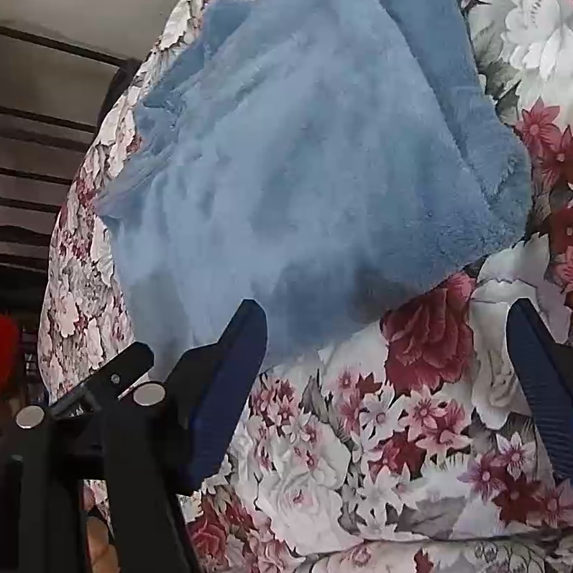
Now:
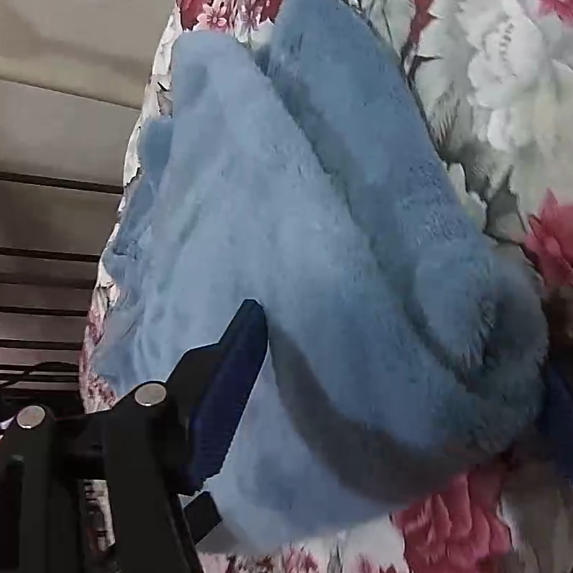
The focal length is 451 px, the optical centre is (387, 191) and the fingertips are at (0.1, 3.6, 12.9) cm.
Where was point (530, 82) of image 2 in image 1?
[546, 34]
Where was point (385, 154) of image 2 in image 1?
[446, 56]
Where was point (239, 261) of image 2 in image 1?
[313, 112]
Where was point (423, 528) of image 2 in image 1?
[406, 336]
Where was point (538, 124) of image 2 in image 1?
[544, 58]
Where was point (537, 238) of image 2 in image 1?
[525, 124]
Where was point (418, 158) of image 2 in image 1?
[466, 63]
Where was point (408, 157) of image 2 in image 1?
[461, 61]
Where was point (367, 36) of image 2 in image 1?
out of view
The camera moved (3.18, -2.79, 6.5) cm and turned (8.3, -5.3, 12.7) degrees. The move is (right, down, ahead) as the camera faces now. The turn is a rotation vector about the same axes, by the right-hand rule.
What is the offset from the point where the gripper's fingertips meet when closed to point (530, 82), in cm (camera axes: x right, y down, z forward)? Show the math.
In image 1: (546, 34)
Lens distortion: too large to triangulate
Depth by eye ~ 11.3 cm
Right of the camera ~ 3.8 cm
Down from the camera ~ -2.9 cm
Offset = (right, down, depth) - fingertips = (3.8, -2.9, 11.3) - (0.1, 3.6, 12.9) = (3.7, -6.5, -1.6) cm
If I closed now, would that point be between the fingertips? no
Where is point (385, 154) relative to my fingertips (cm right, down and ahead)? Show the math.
In image 1: (446, 56)
Lens distortion: small
Without the rotation = (446, 56) rotated by (-8.3, 5.3, -12.7) degrees = (462, 109)
Shift in x = 462 - 385 = 77 px
Pixels from centre = 462 - 387 = 75 px
Depth = (focal length * move right - pixels from centre * move ahead) / shift = (451 * 3.18 - 75 * 6.5) / 77 = (1434.18 - 487.5) / 77 = 946.68 / 77 = 12.3 cm
Right of the camera = (x - centre x) * depth / focal length = (385 - 387) * 12.3 / 451 = -0.1 cm
Down from the camera = (y - centre y) * depth / focal length = (154 - 191) * 12.3 / 451 = -1.0 cm
Offset = (right, down, depth) - fingertips = (-0.1, -1.0, 12.3) - (0.1, 3.6, 12.9) = (-0.2, -4.6, -0.6) cm
If I closed now, would that point be between the fingertips? no
